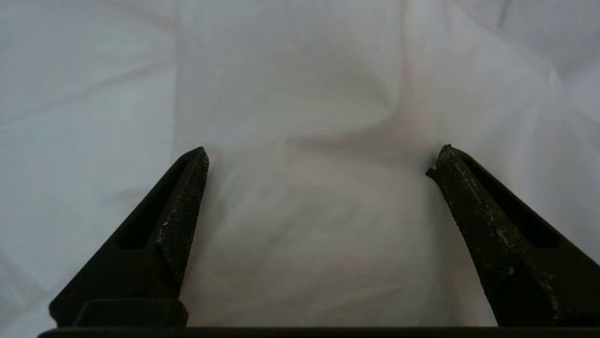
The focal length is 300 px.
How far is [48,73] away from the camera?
5.64 inches

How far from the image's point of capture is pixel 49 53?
145 millimetres
